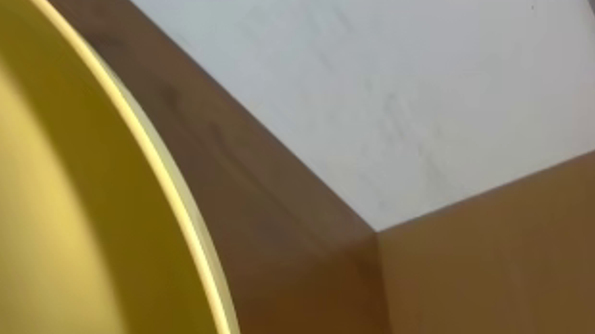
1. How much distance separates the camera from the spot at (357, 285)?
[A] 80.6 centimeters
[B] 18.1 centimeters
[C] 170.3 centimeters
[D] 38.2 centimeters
A
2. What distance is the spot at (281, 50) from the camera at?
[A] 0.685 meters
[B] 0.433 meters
A
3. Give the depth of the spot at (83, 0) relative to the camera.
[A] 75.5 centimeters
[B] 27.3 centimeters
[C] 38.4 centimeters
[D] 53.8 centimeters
D
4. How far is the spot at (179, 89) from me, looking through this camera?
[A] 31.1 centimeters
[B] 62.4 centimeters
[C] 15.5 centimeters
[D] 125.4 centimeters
B
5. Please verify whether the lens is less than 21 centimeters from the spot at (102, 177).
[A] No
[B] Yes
B
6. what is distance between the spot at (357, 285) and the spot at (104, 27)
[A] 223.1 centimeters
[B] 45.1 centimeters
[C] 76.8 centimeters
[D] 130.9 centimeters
B
